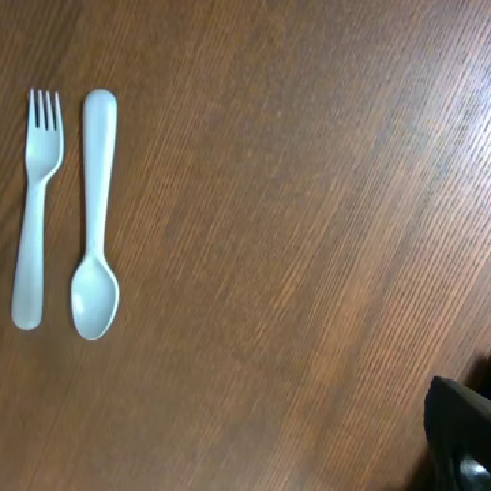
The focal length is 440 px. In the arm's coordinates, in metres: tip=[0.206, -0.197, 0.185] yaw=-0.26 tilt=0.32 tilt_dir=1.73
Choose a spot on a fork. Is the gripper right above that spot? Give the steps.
Fork: at (44, 152)
Spot straight below the gripper: (232, 255)
Error right in the picture ~ -0.123 m
Error up in the picture ~ 0.067 m
Picture right, in the arm's axes = (cos(yaw), sin(yaw)) = (cos(-0.26), sin(-0.26)) = (0.966, -0.257)
Picture up, in the arm's axes = (-sin(yaw), cos(yaw)) = (0.257, 0.966)
Move = error right * picture right + error up * picture up = -0.123 * (0.966, -0.257) + 0.067 * (0.257, 0.966) = (-0.102, 0.096) m
Target = tip + move = (0.206, -0.197) + (-0.102, 0.096) = (0.104, -0.101) m
Length of the move = sqrt((-0.102)**2 + 0.096**2) = 0.140 m
Lined up (within 0.02 m)? 0.140 >= 0.02, so no
